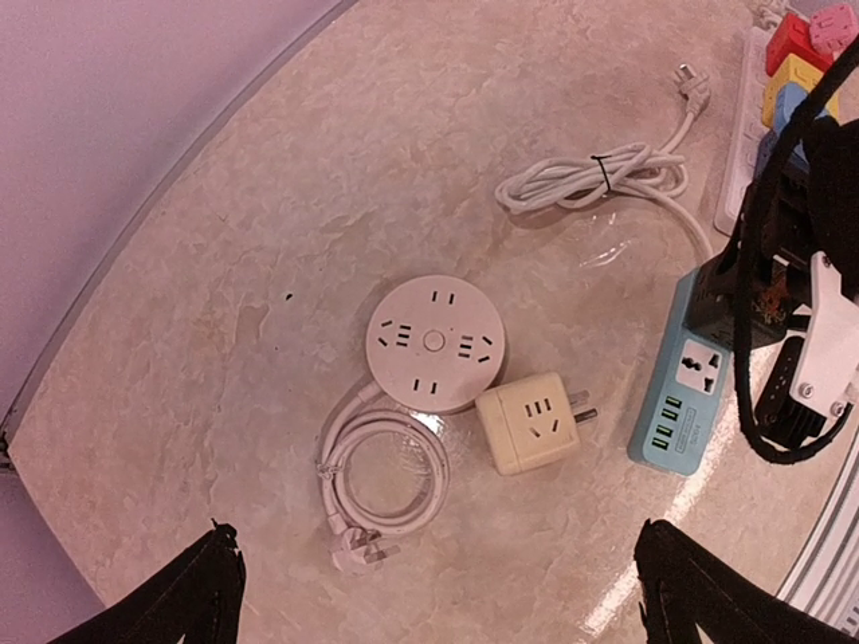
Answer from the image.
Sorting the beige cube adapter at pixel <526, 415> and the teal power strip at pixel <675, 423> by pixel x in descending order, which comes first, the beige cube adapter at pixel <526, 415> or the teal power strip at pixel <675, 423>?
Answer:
the teal power strip
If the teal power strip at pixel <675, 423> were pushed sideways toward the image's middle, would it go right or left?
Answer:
left
